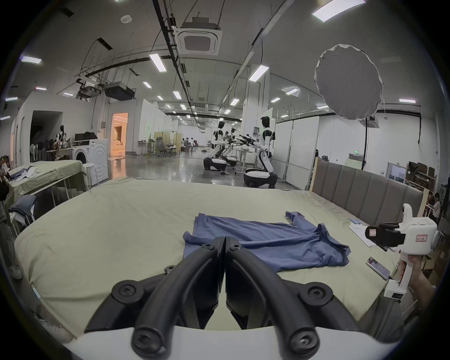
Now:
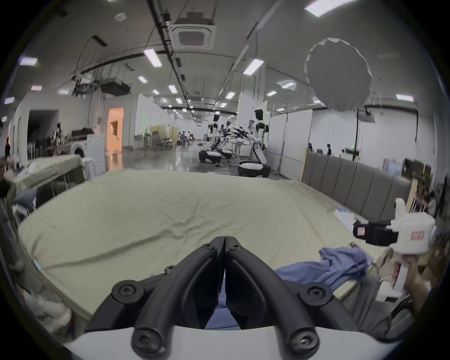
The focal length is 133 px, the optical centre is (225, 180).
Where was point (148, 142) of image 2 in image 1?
[151, 148]
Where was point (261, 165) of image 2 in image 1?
[267, 173]
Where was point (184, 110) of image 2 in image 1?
[188, 116]
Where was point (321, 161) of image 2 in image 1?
[333, 171]
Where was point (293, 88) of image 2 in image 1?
[297, 94]
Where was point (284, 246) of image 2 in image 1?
[307, 270]
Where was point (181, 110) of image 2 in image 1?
[185, 116]
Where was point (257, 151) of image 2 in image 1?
[263, 159]
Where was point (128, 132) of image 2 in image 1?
[132, 137]
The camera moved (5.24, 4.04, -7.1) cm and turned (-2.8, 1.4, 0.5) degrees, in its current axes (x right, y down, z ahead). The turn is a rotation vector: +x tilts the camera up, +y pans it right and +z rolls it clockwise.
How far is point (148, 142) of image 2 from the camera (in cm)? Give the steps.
Same point in image 1: (151, 148)
Lens distortion: too large to triangulate
Estimated depth: about 656.5 cm
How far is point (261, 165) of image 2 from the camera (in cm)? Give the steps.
Same point in image 1: (267, 173)
Lens distortion: small
Corrected for the turn = (267, 173) rotated by (2.8, -1.4, -0.5) degrees = (264, 166)
Shift in x = 264 - 261 = 3 px, too small to triangulate
Estimated depth: about 282.6 cm
